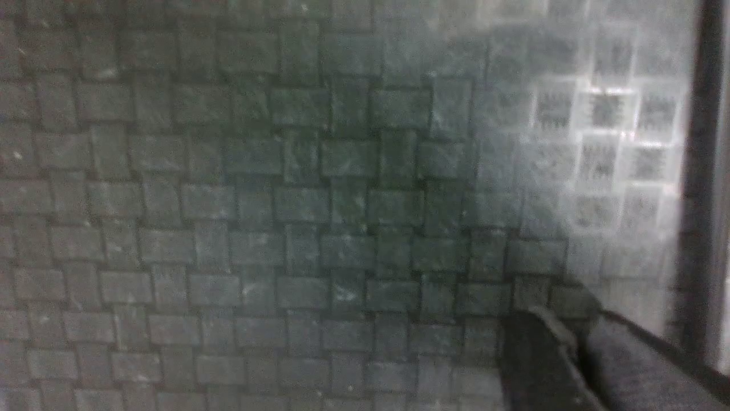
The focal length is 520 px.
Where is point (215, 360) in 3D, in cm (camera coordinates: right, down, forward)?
(-3.9, 3.5, 12.6)

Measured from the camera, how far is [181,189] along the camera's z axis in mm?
115

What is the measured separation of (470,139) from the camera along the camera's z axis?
110mm

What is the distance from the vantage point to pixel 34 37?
108mm

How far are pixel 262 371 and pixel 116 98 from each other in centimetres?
7.1

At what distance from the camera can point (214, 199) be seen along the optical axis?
0.12 meters

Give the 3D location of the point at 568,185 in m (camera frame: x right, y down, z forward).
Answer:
(0.042, -0.006, 0.112)

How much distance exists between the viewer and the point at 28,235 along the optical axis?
119 millimetres

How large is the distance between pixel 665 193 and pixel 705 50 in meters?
0.03

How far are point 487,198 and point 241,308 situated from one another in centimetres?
6.2

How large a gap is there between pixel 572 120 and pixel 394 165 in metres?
0.04

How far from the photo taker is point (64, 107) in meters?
0.11

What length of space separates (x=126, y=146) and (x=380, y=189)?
5.6 cm

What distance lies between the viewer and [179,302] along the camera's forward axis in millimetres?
122

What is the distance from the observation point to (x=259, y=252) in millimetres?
118

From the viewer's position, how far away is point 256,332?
12.3 cm

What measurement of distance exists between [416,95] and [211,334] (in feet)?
0.24

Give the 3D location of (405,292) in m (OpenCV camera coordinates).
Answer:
(0.007, 0.018, 0.120)
